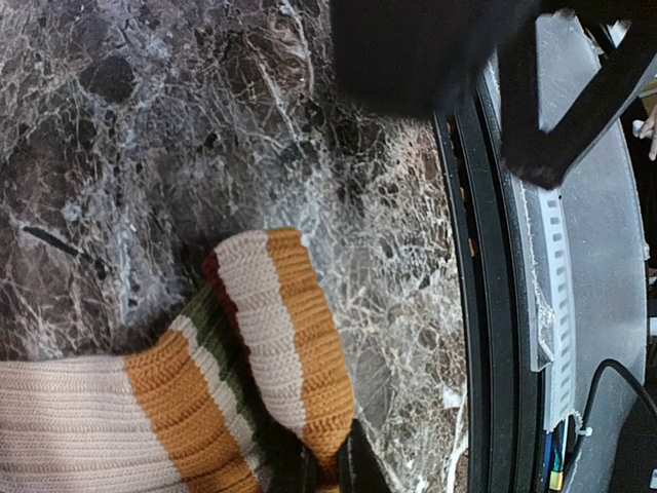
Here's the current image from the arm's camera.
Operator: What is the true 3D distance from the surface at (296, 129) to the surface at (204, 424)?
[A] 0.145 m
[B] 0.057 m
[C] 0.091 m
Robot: [C]
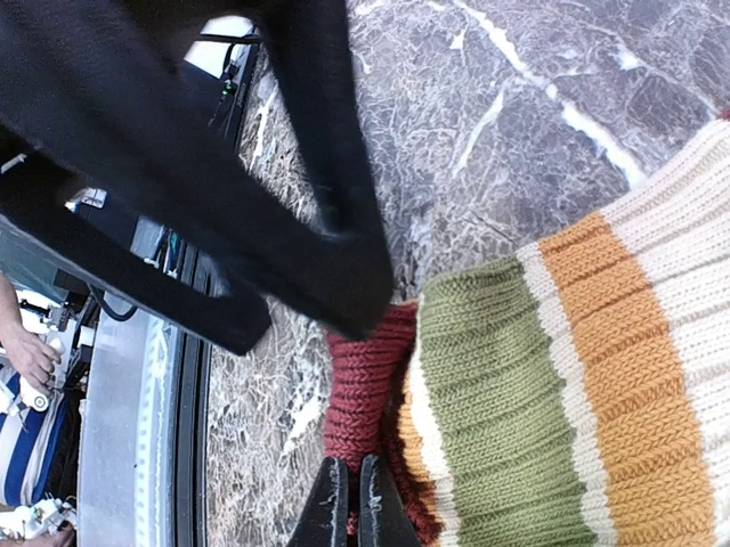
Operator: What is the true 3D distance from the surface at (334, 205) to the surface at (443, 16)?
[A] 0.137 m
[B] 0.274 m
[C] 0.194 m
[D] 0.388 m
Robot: [A]
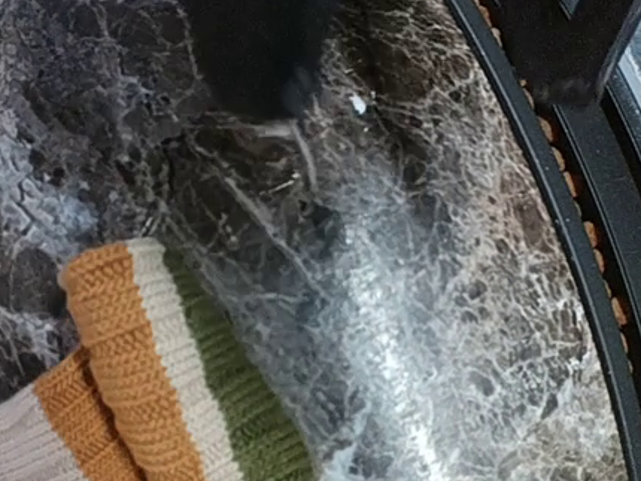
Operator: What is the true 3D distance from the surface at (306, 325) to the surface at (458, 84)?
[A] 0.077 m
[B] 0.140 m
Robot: [A]
